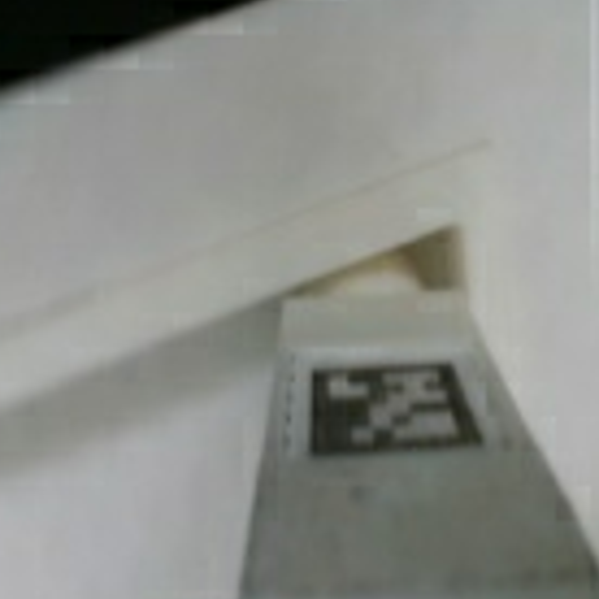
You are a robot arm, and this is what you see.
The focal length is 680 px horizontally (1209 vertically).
Give me the direct distance from the surface at (279, 84) to the surface at (275, 323). I need it in cm. Round it. Leave out the unit.

4

Estimate depth: the surface at (275, 323). I need it in cm. Round it. Leave out the unit.

14

How far does the camera sit from the surface at (245, 67) in cm? Round it. Leave out the unit.

11

Give the 3D distance separating the surface at (36, 570) and the surface at (97, 206). I need it in cm. Round it. Leave out the unit.

6

